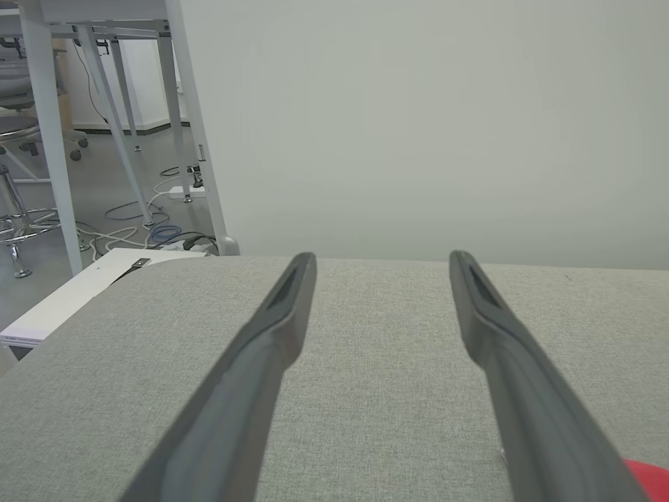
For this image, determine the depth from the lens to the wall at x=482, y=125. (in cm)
56.9
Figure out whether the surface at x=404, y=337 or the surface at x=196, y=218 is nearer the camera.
surface at x=404, y=337
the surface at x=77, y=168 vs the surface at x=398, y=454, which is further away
surface at x=77, y=168
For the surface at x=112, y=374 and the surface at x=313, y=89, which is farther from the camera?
surface at x=313, y=89
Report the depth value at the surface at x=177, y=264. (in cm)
53.2
